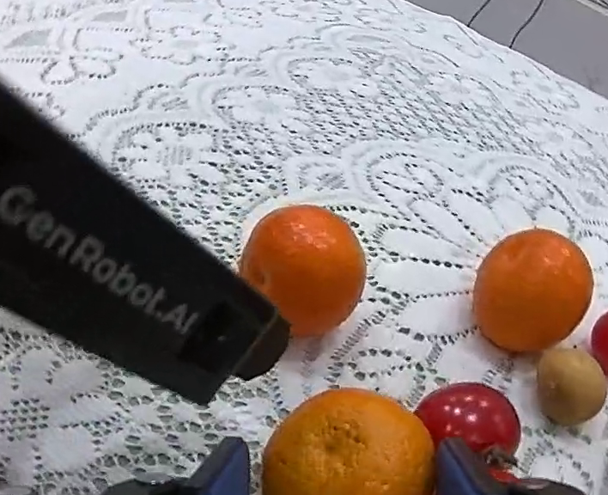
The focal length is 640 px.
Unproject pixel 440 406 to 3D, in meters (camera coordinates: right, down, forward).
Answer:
(0.040, 0.046, 0.182)

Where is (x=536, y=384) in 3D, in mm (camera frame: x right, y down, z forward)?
(82, 48, 215)

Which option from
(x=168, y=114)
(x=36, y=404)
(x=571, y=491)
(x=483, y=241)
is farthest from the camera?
(x=168, y=114)

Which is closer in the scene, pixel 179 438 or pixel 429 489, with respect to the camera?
pixel 429 489

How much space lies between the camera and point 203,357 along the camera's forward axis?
8.6cm

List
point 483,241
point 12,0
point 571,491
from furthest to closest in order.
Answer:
point 12,0, point 483,241, point 571,491

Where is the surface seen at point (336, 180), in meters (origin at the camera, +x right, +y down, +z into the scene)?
(0.015, -0.032, 0.305)

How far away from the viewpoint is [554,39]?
1436 millimetres

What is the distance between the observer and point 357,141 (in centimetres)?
34.4

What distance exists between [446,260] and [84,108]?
0.196 metres

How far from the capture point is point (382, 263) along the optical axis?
26.5 cm

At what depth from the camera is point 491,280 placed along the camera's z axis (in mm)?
231

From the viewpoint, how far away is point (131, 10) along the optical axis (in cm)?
43.5

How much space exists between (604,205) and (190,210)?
23.8 centimetres

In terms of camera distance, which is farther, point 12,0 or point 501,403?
point 12,0

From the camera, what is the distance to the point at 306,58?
1.364ft

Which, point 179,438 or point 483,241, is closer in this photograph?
point 179,438

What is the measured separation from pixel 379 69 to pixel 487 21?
4.081 feet

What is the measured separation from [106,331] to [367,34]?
1.462 feet

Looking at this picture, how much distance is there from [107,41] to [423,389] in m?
0.299

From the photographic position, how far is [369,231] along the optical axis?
0.280 metres

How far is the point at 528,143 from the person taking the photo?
39.0 cm

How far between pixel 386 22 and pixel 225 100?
232 mm
